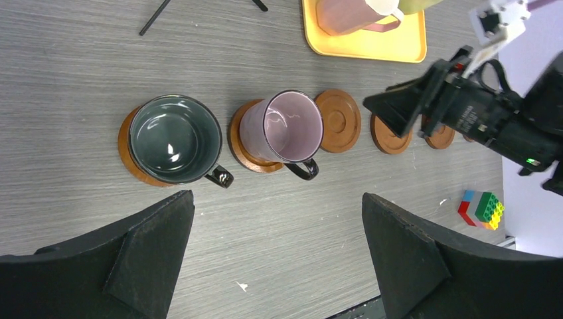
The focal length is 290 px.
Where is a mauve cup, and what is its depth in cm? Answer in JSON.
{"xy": [282, 121], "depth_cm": 43.5}
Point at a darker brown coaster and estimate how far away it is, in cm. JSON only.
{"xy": [392, 144], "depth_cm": 56.3}
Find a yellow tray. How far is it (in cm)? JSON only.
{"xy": [398, 44], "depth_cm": 57.7}
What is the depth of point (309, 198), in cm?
47.8
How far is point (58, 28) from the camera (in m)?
0.315
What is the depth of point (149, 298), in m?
0.099
